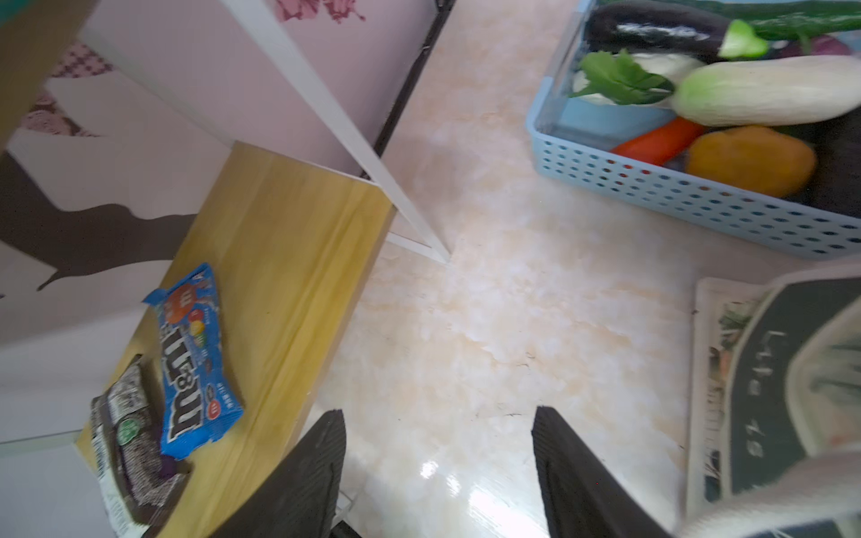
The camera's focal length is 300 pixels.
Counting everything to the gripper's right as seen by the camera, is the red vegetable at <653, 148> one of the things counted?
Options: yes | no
yes

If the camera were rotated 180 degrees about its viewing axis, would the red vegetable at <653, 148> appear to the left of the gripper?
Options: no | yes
yes

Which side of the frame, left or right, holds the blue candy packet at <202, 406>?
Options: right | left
left

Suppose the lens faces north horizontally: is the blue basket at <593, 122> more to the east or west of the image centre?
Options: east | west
east

